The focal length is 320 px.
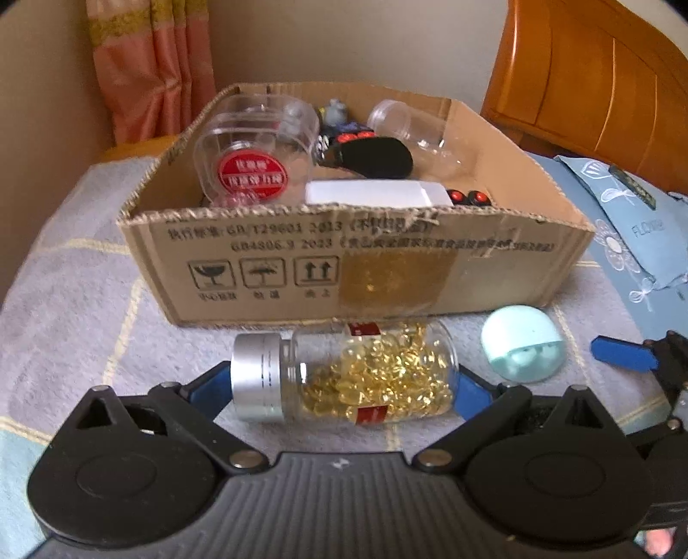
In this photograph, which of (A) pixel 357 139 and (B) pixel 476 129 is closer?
(A) pixel 357 139

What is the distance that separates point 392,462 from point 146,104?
67.9 centimetres

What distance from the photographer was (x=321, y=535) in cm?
4.0

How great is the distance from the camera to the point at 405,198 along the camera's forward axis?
0.170 m

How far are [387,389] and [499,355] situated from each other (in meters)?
0.072

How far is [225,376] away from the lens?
12.2cm

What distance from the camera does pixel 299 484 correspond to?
5.2cm

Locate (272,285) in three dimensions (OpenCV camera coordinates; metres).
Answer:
(-0.032, -0.001, 0.148)

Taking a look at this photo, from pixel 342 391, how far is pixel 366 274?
0.178 feet

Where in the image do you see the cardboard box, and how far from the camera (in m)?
(258,267), 0.138 m

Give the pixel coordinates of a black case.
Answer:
(379, 157)

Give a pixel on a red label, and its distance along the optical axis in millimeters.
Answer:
[254, 159], 167 millimeters

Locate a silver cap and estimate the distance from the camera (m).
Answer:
[258, 377], 0.118 m

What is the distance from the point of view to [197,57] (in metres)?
0.487

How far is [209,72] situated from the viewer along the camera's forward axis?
21.06 inches

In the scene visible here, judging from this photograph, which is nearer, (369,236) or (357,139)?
(369,236)

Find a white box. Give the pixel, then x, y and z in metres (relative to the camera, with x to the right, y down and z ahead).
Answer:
(370, 194), at (0.017, -0.052, 0.170)

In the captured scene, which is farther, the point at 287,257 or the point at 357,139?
the point at 357,139

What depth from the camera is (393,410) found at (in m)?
0.129

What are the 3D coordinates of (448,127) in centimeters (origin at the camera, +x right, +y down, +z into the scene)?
(11.3, -16.9, 29.2)

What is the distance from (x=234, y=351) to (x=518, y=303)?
0.171 m

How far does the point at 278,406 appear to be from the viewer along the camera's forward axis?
118 mm
